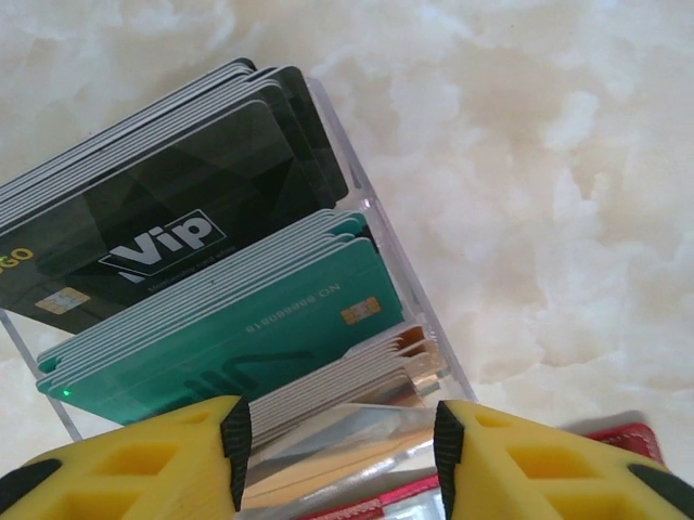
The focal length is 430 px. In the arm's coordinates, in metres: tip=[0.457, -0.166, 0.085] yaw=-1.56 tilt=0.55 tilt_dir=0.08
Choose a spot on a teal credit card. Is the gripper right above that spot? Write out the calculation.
Teal credit card: at (266, 333)
Spot straight below the gripper: (346, 399)
Gap right in the image ≈ -0.019 m
Gap up in the image ≈ 0.018 m
Image right, in the arm's axes = (cos(yaw), sin(yaw)) = (cos(-1.56), sin(-1.56)) = (0.011, -1.000)
Image up, in the arm's axes = (-sin(yaw), cos(yaw)) = (1.000, 0.011)
Move = gap right * image right + gap up * image up = -0.019 * (0.011, -1.000) + 0.018 * (1.000, 0.011) = (0.018, 0.019) m
Target = tip + move = (0.457, -0.166) + (0.018, 0.019) = (0.475, -0.147) m
Length of the move = sqrt(0.018^2 + 0.019^2) = 0.026 m
Lined up (within 0.02 m)? 0.026 >= 0.02, so no
